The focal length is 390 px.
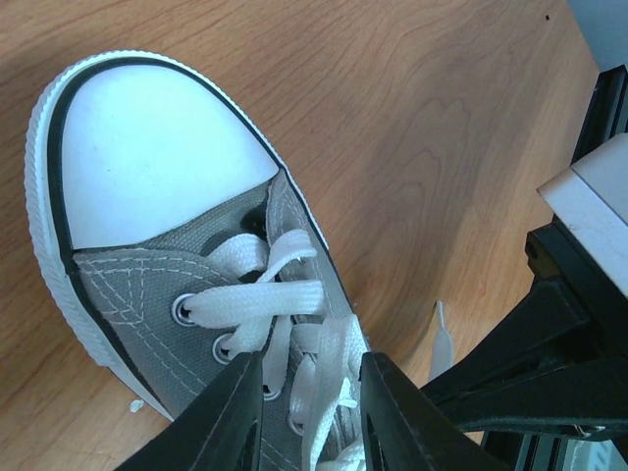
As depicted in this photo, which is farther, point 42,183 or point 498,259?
point 498,259

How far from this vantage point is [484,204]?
27.6 cm

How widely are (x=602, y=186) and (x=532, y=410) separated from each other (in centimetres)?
8.1

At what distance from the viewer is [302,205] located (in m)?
0.146

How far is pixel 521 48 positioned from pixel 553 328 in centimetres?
31.8

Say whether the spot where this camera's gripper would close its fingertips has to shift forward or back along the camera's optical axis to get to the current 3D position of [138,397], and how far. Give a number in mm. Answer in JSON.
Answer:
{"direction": "forward", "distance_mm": 38}

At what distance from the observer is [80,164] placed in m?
0.101

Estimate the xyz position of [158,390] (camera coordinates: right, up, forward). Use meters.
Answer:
(-0.043, -0.043, 0.107)

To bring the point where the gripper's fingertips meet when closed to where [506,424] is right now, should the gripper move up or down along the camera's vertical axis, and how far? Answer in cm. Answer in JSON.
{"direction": "down", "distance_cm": 3.1}

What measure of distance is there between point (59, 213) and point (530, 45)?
41.7 cm

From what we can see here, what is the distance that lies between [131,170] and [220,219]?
2.7cm

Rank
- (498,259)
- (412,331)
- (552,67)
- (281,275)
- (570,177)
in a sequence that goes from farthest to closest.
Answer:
(552,67) → (498,259) → (412,331) → (281,275) → (570,177)

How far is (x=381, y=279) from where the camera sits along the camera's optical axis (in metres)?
0.207

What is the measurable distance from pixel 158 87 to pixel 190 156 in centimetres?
2.2

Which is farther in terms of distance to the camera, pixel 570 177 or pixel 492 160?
pixel 492 160

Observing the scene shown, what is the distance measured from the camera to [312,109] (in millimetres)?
197

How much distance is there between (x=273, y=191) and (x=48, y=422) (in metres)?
0.101

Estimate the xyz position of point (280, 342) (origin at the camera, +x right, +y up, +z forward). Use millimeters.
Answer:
(-9, -30, 108)

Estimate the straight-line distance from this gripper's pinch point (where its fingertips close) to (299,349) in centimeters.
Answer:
1.6

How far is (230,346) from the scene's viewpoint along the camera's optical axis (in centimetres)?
10.4

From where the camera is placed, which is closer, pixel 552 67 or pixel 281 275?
pixel 281 275

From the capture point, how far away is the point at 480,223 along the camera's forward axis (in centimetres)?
26.9

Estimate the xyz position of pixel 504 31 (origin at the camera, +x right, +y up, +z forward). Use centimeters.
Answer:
(17.1, 18.1, 33.5)

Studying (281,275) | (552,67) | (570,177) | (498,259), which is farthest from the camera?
(552,67)

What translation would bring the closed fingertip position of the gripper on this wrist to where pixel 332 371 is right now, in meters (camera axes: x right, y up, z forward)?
(0.005, -0.002, 0.008)

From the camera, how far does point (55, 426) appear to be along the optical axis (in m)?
0.119

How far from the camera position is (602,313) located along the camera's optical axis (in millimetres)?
127
